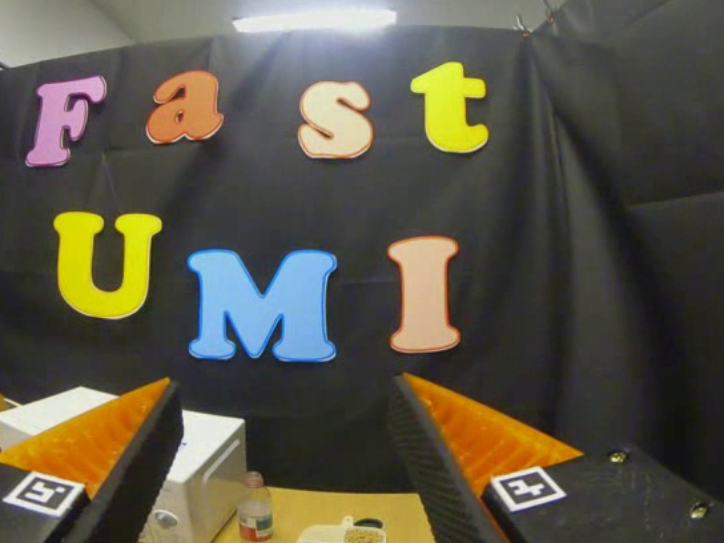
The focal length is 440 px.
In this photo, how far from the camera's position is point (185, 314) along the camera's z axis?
965mm

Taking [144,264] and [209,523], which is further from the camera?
[144,264]

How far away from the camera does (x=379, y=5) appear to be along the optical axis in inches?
103.06

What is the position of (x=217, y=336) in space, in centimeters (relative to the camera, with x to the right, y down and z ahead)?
(-33.3, 18.2, 96.6)

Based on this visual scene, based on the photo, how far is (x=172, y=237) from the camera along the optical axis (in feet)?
3.196

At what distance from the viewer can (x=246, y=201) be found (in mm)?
987

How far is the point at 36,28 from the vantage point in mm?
1683

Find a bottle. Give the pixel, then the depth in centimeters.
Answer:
(256, 513), 57.6 centimeters

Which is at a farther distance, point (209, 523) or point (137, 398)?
point (209, 523)

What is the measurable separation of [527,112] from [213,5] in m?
2.703

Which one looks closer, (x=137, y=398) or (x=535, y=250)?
(x=137, y=398)

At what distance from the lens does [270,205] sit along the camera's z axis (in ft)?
3.246

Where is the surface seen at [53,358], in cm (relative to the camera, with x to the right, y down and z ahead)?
(-81.1, 31.1, 92.7)

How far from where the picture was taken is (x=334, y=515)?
0.729 metres

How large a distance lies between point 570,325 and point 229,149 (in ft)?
3.142

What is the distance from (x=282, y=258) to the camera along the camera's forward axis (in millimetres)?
981

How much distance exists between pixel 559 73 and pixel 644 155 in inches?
17.23

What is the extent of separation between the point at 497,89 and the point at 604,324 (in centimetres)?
75.4
